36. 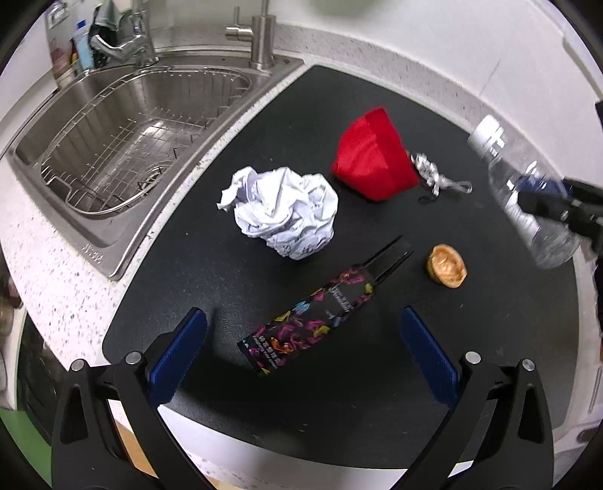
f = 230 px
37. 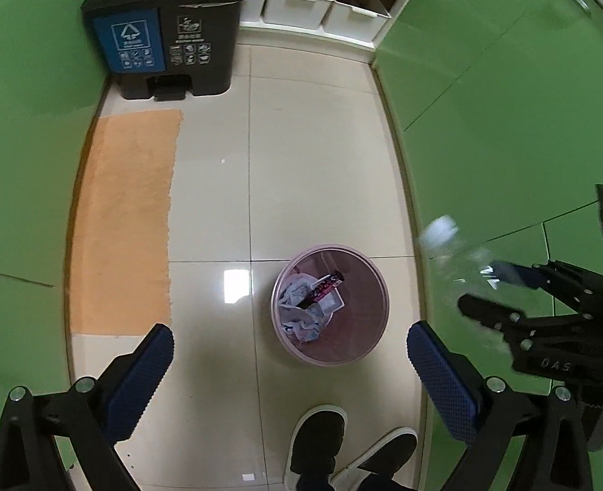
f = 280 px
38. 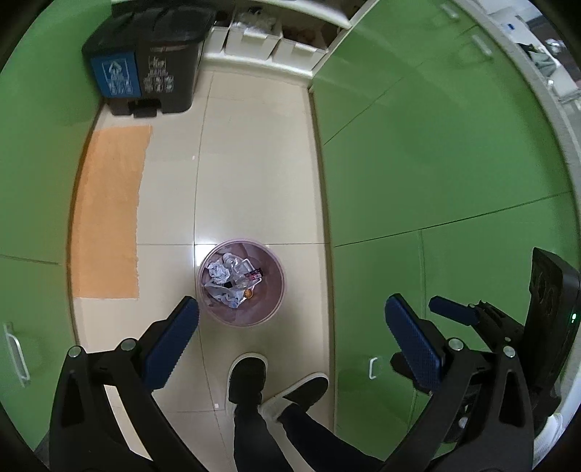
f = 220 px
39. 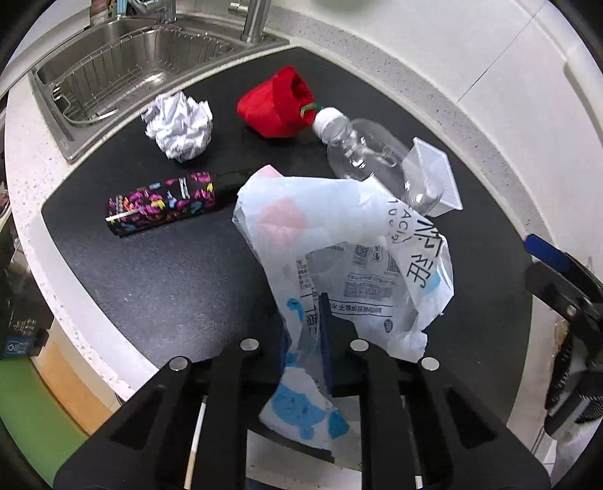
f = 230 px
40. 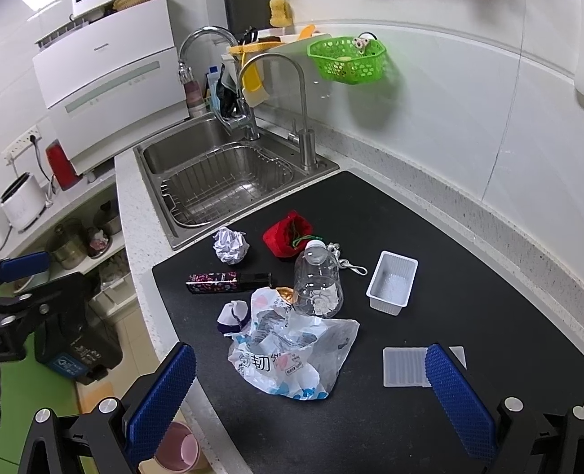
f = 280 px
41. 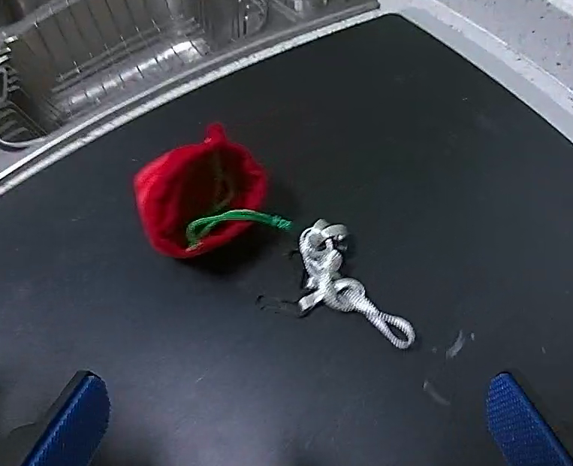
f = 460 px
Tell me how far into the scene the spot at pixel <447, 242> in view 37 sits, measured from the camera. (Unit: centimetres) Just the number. 20.7
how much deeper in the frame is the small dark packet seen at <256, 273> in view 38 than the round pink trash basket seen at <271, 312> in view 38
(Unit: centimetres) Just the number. 12.2
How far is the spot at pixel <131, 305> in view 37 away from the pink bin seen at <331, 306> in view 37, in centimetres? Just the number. 46.2
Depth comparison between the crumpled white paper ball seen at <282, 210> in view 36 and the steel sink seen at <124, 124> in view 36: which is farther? steel sink
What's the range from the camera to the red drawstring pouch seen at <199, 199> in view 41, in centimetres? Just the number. 22.0
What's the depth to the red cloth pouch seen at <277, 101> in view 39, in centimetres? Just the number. 15.7
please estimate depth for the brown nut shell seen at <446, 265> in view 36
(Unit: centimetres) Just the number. 15.1
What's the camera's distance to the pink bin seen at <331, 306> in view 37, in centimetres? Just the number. 61.7
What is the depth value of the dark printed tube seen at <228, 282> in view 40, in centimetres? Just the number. 37.6
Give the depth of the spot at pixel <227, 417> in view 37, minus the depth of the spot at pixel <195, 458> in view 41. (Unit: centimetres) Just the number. 36.9
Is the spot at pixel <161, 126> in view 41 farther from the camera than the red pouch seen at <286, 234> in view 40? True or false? False
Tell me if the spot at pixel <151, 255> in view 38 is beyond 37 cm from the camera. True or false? True
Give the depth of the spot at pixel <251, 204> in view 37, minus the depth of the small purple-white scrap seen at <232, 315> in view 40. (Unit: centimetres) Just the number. 35.5
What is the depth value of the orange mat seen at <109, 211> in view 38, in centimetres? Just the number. 55.2
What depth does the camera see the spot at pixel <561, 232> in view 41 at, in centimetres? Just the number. 22.6
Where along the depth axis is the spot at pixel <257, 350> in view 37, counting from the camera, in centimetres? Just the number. 60.8
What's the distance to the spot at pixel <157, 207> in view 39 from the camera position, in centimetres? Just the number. 12.5
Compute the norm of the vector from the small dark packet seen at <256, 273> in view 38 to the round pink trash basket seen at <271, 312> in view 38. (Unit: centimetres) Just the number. 15.3
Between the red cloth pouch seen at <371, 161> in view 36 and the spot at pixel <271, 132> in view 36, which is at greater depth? spot at pixel <271, 132> in view 36
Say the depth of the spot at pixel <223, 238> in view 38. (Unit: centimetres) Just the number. 69.3
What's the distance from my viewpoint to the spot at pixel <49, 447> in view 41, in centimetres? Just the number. 7.7
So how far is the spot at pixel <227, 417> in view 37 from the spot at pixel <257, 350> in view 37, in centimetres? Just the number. 18.4
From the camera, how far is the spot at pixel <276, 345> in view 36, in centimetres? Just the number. 10.3
